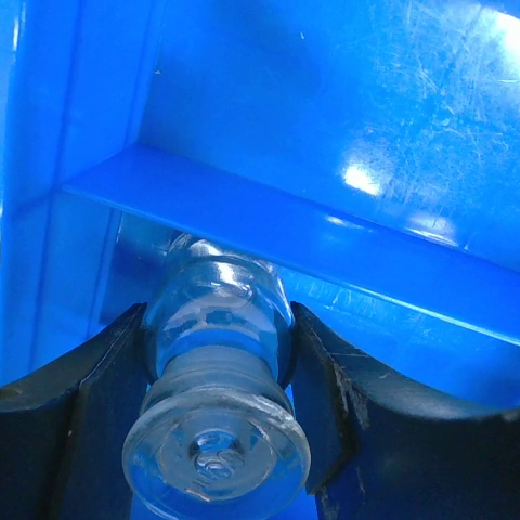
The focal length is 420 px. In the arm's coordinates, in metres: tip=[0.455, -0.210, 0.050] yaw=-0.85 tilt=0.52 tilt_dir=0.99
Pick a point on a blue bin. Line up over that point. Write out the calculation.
Blue bin: pixel (320, 130)
Going straight down, the gripper lands at: (229, 285)
Gap right in the image ≈ 0.031 m
Gap up in the image ≈ 0.062 m
Image right, in the arm's axes = (cos(yaw), sin(yaw)) = (cos(-0.85), sin(-0.85)) = (0.660, -0.751)
Image up, in the arm's axes = (-sin(yaw), cos(yaw)) = (0.751, 0.660)
Move = gap right * image right + gap up * image up = 0.031 * (0.660, -0.751) + 0.062 * (0.751, 0.660) = (0.067, 0.018) m
Target = tip + move = (0.455, -0.210) + (0.067, 0.018) = (0.522, -0.192) m
Length of the move = sqrt(0.067^2 + 0.018^2) = 0.069 m
Lined up already (within 0.02 m)? 0.069 >= 0.02, so no
